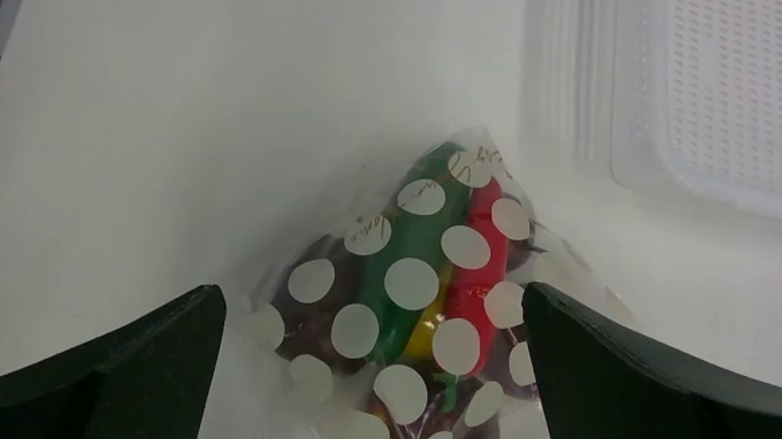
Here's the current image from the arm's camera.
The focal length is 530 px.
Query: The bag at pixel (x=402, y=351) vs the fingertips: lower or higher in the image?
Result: Lower
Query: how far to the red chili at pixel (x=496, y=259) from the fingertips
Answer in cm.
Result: 16.9 centimetres
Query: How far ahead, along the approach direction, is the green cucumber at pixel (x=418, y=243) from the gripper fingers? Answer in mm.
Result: 103 millimetres
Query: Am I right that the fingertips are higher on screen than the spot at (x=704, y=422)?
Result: Yes
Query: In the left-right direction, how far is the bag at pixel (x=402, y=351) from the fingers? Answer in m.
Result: Right: 0.016 metres
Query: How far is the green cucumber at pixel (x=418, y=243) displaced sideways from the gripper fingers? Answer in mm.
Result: Right: 26 millimetres
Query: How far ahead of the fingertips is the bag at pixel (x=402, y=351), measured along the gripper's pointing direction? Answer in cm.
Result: 4.7 centimetres
